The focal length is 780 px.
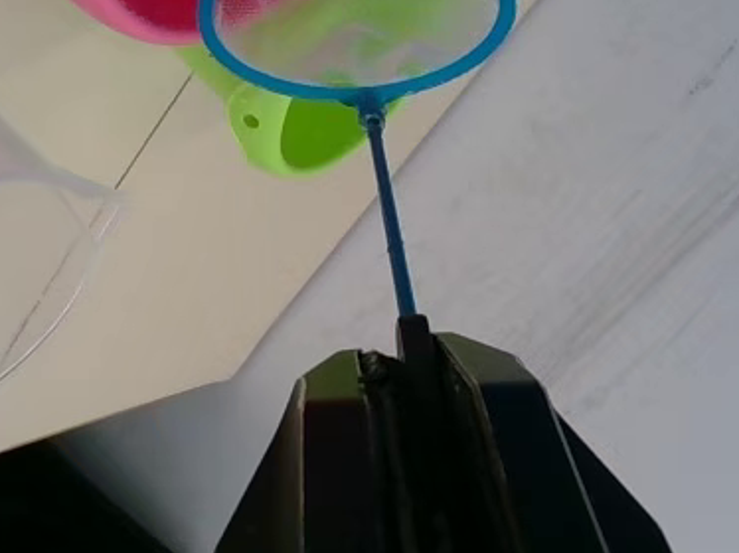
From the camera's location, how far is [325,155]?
35.4 centimetres

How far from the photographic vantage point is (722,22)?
678 mm

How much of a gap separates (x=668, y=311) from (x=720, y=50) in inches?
8.89

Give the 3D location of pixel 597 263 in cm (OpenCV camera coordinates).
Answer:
(21.0, -1.1, 72.4)

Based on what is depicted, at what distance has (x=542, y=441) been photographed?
67 mm

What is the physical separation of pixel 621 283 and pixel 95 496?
0.649 metres

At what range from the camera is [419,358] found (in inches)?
3.49

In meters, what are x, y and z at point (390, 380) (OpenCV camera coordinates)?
(0.002, 0.011, 0.085)

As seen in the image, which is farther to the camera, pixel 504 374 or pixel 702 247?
pixel 702 247

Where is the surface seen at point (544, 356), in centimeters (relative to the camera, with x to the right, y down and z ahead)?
(16.7, 7.8, 74.5)

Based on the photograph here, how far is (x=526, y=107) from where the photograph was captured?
2.396ft

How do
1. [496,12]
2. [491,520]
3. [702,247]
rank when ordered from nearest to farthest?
[491,520] < [496,12] < [702,247]

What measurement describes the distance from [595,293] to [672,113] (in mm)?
170

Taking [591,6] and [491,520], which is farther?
[591,6]

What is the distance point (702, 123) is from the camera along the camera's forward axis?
687mm

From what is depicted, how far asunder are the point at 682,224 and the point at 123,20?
1.990 feet

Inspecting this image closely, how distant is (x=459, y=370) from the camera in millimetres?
78

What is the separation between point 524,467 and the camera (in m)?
0.065

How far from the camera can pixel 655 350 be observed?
27.96 inches

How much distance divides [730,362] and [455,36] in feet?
1.943

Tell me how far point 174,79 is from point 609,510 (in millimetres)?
304

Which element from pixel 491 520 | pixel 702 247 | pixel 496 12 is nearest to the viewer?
pixel 491 520

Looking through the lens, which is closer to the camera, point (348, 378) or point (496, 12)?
point (348, 378)
